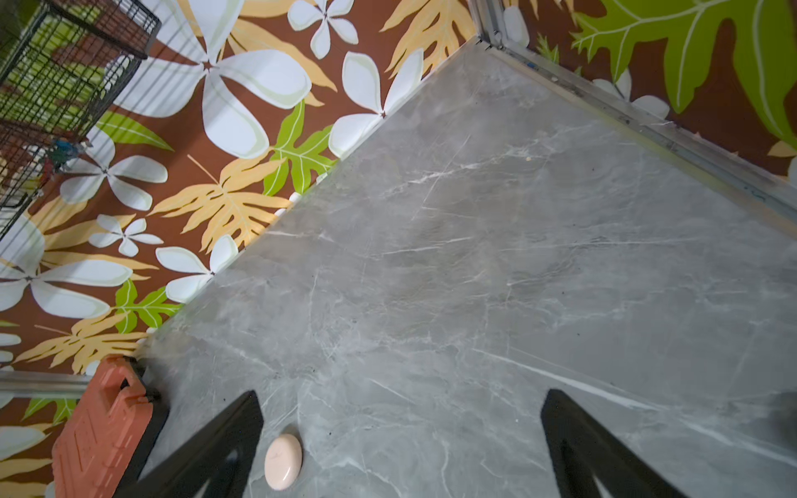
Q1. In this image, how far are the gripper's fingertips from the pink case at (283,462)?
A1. around 31.1 centimeters

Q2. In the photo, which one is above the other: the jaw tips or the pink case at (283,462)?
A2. the jaw tips

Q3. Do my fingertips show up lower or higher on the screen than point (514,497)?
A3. higher

